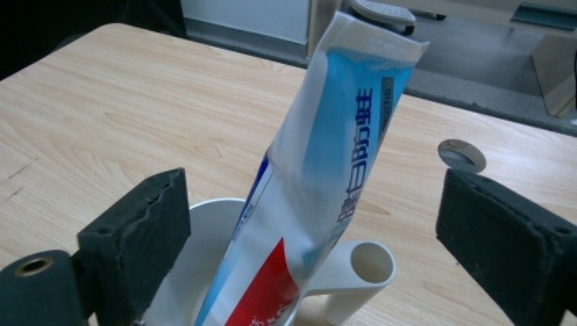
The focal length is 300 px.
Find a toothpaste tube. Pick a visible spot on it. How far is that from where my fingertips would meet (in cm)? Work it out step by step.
Where the fingertips would meet: at (311, 180), depth ~ 11.2 cm
Toothpaste tube: at (297, 213), depth ~ 9.8 cm
Ahead = object depth - fingertip depth = 9.8 - 11.2 = -1.4 cm
Right of the fingertips ~ -0.6 cm
Down from the fingertips ~ 1.0 cm
Distance = sqrt(ahead**2 + right**2 + down**2) = sqrt((-1.4)**2 + (-0.6)**2 + 1.0**2) = 1.8 cm
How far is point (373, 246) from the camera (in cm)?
14.0
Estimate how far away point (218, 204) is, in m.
0.15
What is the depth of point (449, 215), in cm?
8.7
